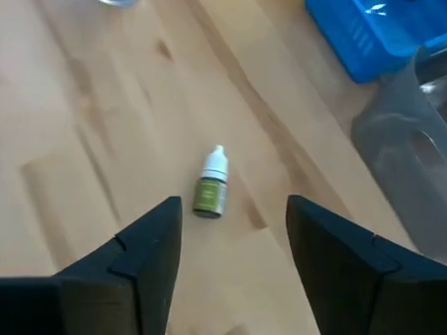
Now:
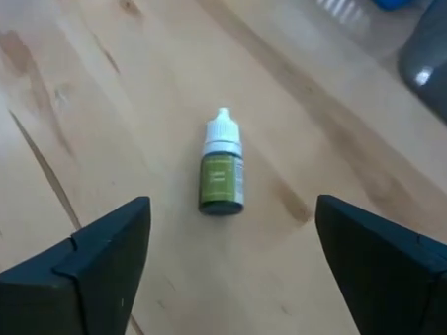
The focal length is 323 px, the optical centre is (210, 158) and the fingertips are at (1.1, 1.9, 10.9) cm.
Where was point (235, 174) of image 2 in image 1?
[220, 194]
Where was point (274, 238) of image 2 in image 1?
[238, 237]
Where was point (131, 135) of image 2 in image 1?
[154, 154]
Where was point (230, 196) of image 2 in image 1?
[214, 208]
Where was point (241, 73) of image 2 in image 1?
[237, 118]
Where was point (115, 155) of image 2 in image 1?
[143, 167]
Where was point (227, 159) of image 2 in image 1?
[216, 183]
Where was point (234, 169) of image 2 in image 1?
[220, 191]
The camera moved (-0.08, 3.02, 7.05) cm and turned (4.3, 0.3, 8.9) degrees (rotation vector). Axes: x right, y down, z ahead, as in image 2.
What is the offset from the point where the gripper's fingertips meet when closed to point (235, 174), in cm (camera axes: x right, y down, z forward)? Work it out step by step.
Match in image 1: (220, 194)
Lens distortion: small
Without the rotation = (220, 194) rotated by (-4.3, -0.3, -8.9) degrees = (226, 217)
Disparity in y = 217 - 174 = 43 px
Pixels from centre = 217 - 158 = 59 px
Depth = (focal length * move down - pixels from centre * move ahead) / disparity = (323 * 3.02 - 59 * 7.05) / 43 = (975.46 - 415.95) / 43 = 559.51 / 43 = 13.0 cm
Right of the camera = (x - centre x) * depth / focal length = (235 - 210) * 13.0 / 323 = 1.0 cm
Down from the camera = (y - centre y) * depth / focal length = (174 - 158) * 13.0 / 323 = 0.6 cm
Offset = (right, down, depth) - fingertips = (1.0, 0.6, 13.0) - (1.1, 1.9, 10.9) = (-0.1, -1.3, 2.1) cm
Between the fingers? no
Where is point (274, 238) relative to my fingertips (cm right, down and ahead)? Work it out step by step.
Match in image 1: (238, 237)
Lens distortion: small
Without the rotation = (238, 237) rotated by (-4.3, -0.3, -8.9) degrees = (251, 258)
Disparity in x = 251 - 274 = -23 px
Pixels from centre = 251 - 210 = 41 px
Depth = (focal length * move right - pixels from centre * move ahead) / disparity = (323 * (-0.08) - 41 * 7.05) / (-23) = (-25.84 - 289.05) / (-23) = -314.89 / (-23) = 13.7 cm
Right of the camera = (x - centre x) * depth / focal length = (274 - 210) * 13.7 / 323 = 2.7 cm
Down from the camera = (y - centre y) * depth / focal length = (238 - 158) * 13.7 / 323 = 3.4 cm
Offset = (right, down, depth) - fingertips = (2.7, 3.4, 13.7) - (1.1, 1.9, 10.9) = (1.6, 1.5, 2.8) cm
Between the fingers? no
